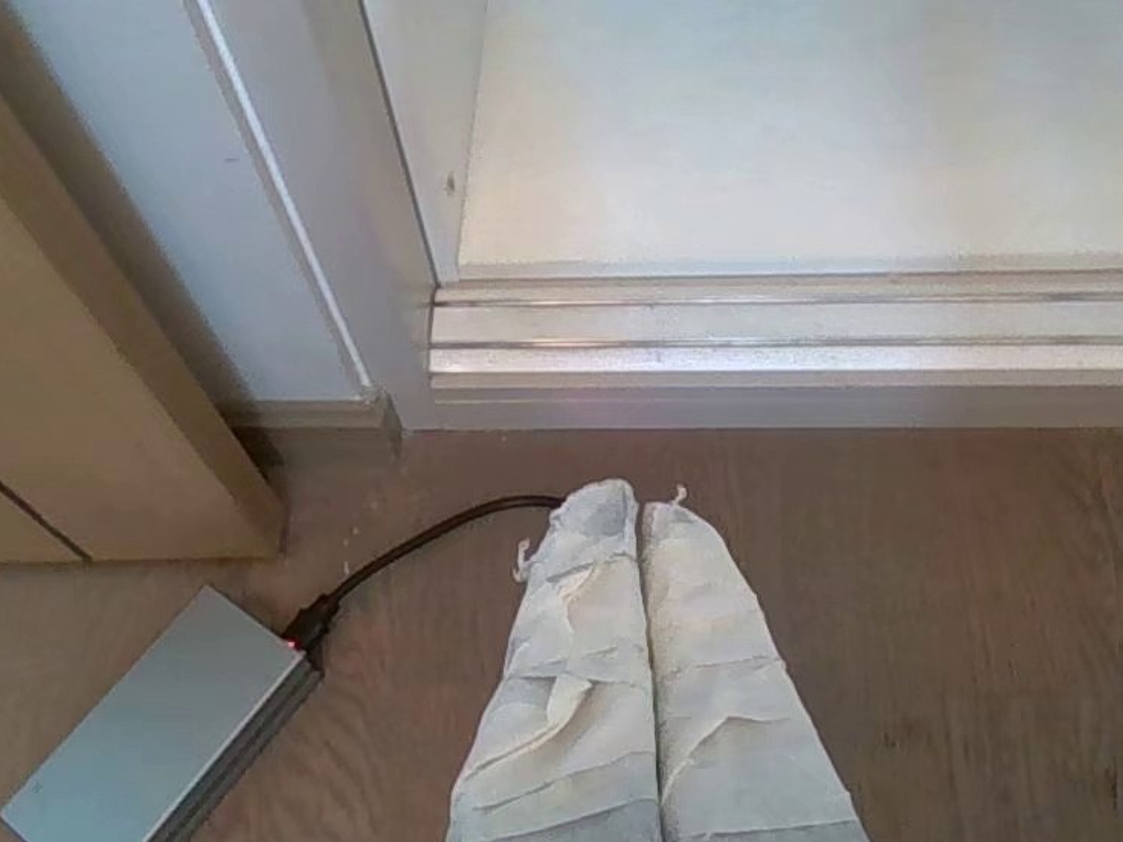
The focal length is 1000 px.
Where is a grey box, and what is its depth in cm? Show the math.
Pixel: (109, 810)
Edges: (105, 697), (219, 799)
Span in pixels = √((219 - 105)² + (799 - 697)²) = 153 px
Physical span ≈ 10.8 cm
Distance = focal length · physical span / span in pixels = 1000 · 10.8 / 153 = 70.6 cm
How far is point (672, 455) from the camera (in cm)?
80.8
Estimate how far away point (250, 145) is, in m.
0.54
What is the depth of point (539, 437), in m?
0.83
